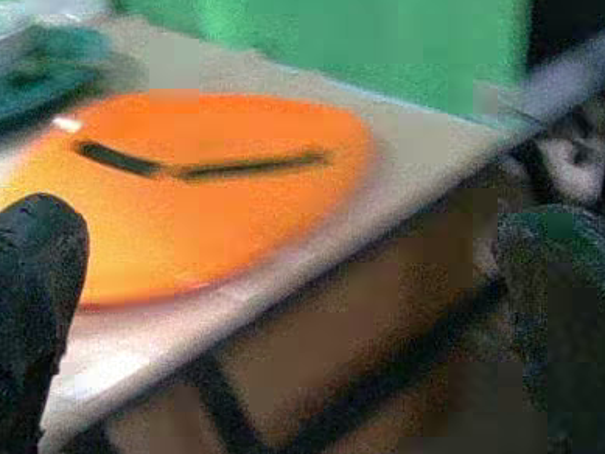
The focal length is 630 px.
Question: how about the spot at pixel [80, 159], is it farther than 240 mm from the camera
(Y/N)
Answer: Y.

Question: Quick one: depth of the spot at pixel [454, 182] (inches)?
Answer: 13.7 in.

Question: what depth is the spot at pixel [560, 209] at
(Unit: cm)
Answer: 9.2 cm.

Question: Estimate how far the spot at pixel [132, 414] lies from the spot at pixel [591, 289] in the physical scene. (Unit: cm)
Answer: 20.6 cm.

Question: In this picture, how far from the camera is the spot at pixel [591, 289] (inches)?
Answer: 3.1 in.

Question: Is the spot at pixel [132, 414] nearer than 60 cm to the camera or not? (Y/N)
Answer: Y.

